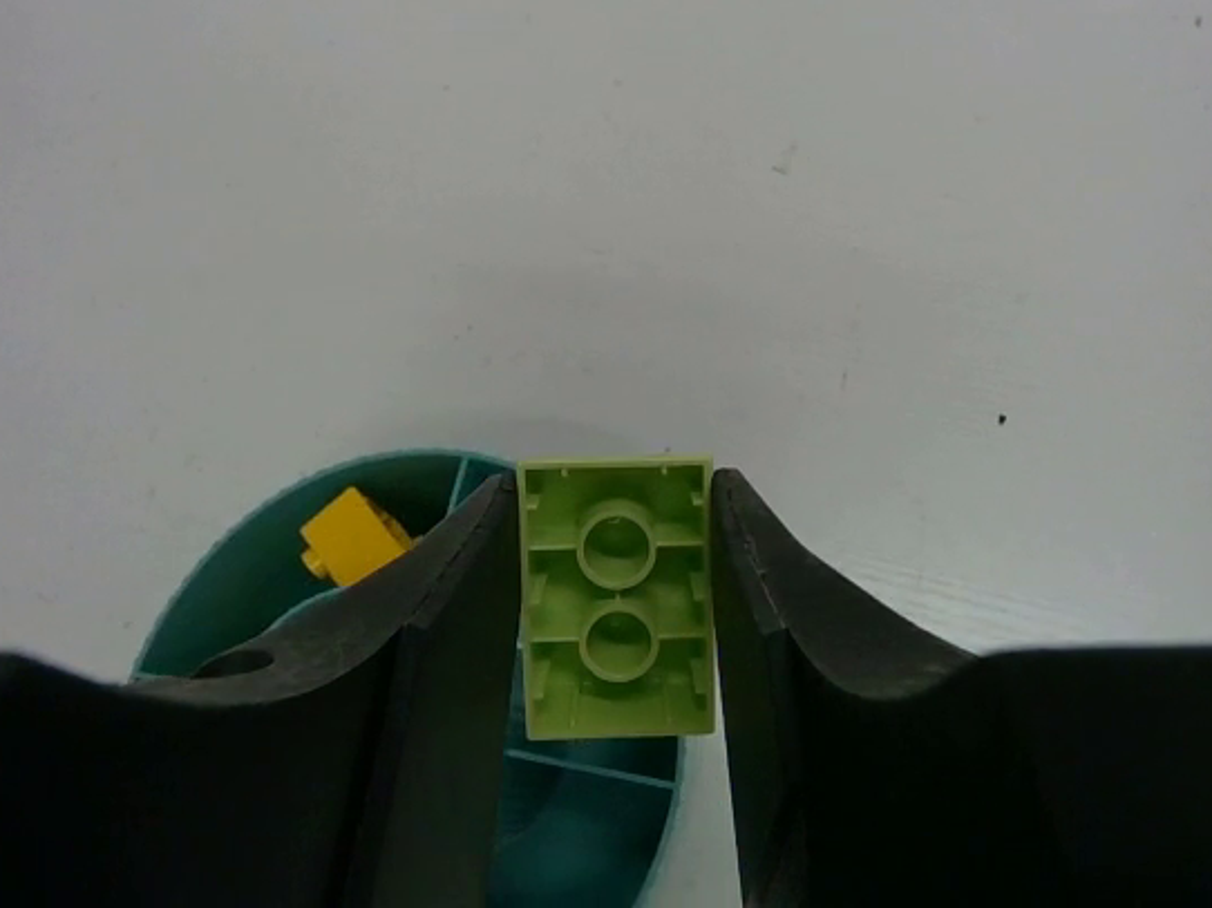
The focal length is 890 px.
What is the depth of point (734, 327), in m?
0.370
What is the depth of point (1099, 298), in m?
0.359
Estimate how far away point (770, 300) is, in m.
0.374
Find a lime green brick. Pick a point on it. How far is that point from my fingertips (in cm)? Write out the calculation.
Where the fingertips would meet: pixel (620, 491), depth ≈ 14.9 cm
Lime green brick: pixel (618, 645), depth ≈ 14.7 cm
Ahead = object depth − fingertip depth = 14.7 − 14.9 = -0.2 cm
Right of the fingertips ≈ 0.0 cm
Down from the fingertips ≈ 2.5 cm
Straight-line distance = √(ahead² + right² + down²) = √((-0.2)² + 0.0² + 2.5²) = 2.5 cm
